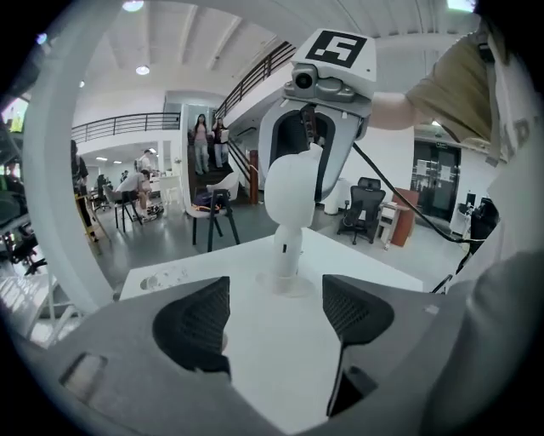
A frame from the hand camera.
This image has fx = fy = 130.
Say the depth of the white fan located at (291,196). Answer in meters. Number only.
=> 0.11
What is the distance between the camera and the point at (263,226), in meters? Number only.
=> 1.89
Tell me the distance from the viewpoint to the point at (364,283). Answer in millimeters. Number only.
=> 62
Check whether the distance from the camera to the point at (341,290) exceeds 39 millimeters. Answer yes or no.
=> yes
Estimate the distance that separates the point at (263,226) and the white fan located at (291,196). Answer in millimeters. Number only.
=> 1804
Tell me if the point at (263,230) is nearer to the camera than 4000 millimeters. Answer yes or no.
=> yes
